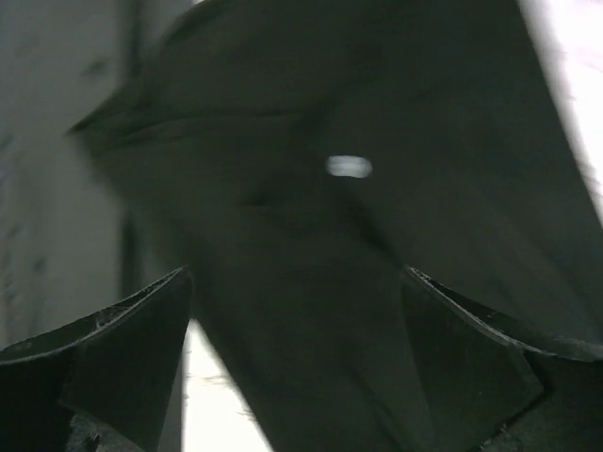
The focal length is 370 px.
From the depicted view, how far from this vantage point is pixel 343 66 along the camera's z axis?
0.663 ft

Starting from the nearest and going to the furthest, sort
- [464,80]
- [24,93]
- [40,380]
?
[40,380]
[24,93]
[464,80]

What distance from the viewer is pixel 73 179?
0.20 m

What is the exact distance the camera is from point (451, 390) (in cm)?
9.9

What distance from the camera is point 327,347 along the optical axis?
0.778ft

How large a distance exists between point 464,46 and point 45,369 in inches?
9.72

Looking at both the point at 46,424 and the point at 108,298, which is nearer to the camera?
the point at 46,424

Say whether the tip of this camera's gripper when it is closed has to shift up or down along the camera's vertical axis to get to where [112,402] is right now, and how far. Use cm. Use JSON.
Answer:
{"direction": "down", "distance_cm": 2.1}

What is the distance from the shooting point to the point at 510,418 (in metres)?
0.07

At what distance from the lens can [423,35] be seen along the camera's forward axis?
0.21 meters

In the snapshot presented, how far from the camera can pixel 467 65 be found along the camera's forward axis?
0.22 meters

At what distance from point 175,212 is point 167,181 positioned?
18mm

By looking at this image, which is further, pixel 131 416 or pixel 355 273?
pixel 355 273

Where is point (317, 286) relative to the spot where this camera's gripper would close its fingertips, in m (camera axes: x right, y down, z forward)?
(0.013, 0.016, 0.077)

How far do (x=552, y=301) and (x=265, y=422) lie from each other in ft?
0.69

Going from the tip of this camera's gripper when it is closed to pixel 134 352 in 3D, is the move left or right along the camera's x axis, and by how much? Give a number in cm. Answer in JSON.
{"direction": "left", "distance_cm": 4.2}

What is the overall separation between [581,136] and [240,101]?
0.23 metres

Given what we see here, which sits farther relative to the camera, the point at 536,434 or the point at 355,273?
the point at 355,273

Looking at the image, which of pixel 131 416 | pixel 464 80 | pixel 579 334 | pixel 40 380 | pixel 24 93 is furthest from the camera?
pixel 579 334

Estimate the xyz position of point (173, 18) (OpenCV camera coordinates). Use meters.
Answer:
(-0.067, -0.111, 0.195)

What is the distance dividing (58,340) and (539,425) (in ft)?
0.32

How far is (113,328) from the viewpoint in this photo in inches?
3.47

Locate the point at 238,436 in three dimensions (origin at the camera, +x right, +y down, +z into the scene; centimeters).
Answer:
(-4.2, 14.3, 24.9)

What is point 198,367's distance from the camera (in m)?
0.23

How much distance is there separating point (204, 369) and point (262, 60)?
0.19 metres

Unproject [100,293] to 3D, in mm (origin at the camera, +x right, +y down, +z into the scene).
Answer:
(-117, 39, 215)

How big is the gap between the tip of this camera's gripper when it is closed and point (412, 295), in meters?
0.05
